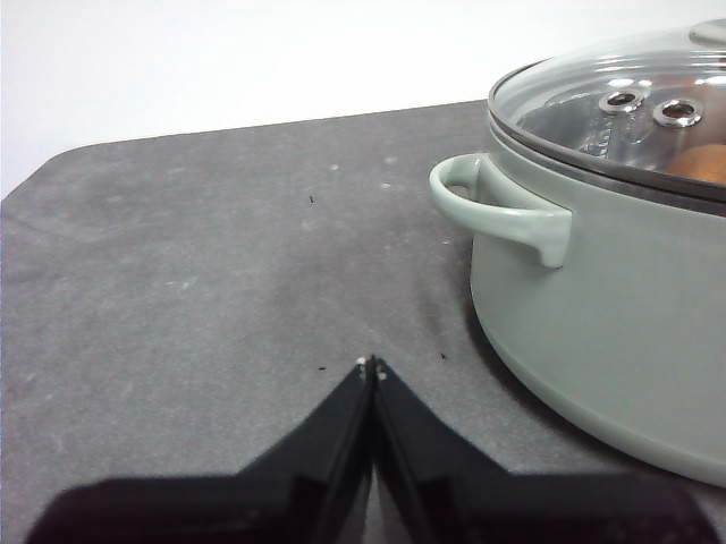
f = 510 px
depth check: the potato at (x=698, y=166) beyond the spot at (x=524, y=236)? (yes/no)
yes
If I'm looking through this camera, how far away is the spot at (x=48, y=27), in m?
0.646
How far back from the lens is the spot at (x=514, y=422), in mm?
267
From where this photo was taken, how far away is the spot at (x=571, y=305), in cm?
21.0
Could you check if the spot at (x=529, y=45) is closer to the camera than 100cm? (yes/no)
yes
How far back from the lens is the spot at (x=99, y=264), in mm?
439
